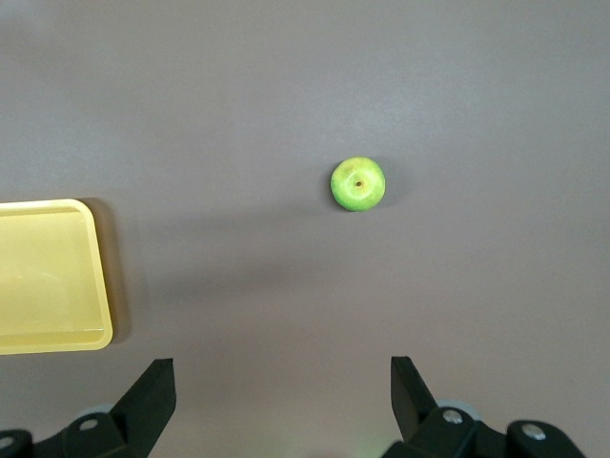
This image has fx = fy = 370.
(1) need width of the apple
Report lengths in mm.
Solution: 77
